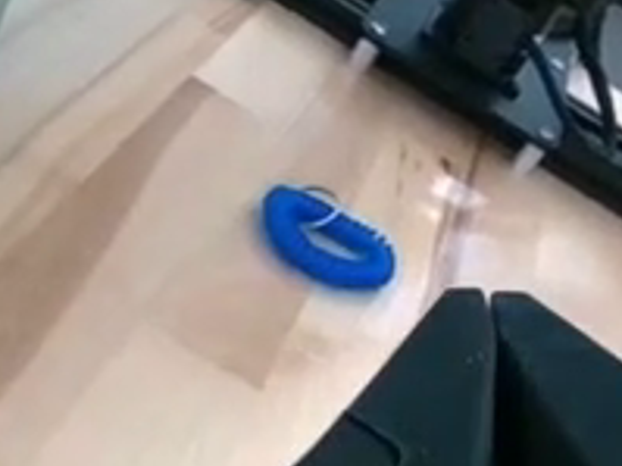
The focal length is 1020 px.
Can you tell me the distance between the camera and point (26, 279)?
1.084ft

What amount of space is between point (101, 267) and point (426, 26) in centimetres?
28.1

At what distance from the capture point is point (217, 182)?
1.359ft

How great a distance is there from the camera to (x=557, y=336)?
0.295 ft

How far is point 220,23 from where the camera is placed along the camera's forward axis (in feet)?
1.665

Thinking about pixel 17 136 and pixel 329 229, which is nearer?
pixel 17 136

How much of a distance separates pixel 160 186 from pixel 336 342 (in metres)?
0.091

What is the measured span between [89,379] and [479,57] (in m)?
0.318

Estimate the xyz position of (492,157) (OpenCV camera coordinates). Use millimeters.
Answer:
(99, -41, 541)

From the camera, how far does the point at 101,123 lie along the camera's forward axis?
0.407m

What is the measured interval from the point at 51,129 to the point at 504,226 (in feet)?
0.737

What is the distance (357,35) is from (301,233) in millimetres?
190

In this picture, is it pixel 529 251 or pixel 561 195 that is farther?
pixel 561 195

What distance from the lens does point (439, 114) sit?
0.550 metres

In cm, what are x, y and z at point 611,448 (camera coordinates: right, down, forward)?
(2.1, 1.5, 6.9)

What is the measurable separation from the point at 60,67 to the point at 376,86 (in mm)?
182

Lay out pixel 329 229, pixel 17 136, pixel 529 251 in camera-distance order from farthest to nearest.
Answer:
pixel 529 251
pixel 329 229
pixel 17 136

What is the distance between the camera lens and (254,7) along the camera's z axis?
0.540 meters

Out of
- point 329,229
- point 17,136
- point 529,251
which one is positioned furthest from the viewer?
point 529,251

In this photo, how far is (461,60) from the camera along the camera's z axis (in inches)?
21.78

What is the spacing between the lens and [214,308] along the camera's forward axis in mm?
360

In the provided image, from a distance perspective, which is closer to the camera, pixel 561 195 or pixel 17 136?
pixel 17 136

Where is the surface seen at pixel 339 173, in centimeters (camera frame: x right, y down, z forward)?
(1.4, -2.7, 46.0)
